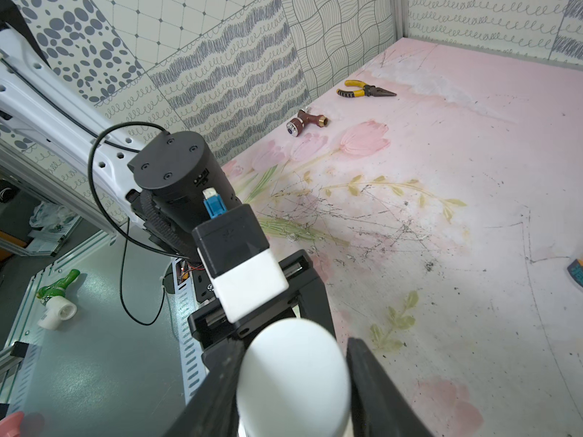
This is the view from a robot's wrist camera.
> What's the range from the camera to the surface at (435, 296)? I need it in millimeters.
Around 323 mm
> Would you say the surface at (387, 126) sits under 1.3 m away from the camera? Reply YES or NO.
YES
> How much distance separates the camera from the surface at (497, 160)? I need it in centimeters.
Around 39.3 cm
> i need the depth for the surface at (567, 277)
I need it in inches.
Around 11.2 in
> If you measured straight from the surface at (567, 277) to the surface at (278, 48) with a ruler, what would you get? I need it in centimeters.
Around 69.4 cm
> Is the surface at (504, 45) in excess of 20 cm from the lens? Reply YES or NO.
YES
